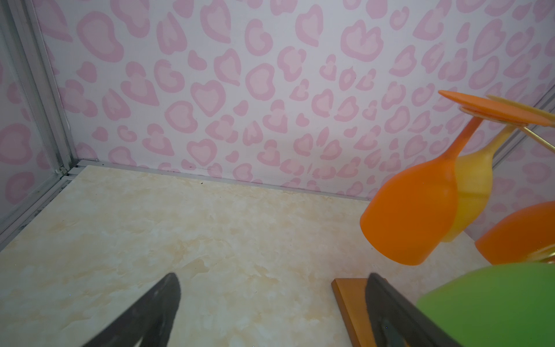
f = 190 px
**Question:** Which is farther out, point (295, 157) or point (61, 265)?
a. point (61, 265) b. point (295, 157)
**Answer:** b

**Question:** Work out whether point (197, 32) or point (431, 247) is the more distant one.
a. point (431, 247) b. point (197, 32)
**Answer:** b

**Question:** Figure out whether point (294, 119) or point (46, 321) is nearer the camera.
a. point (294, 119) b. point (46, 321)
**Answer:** b

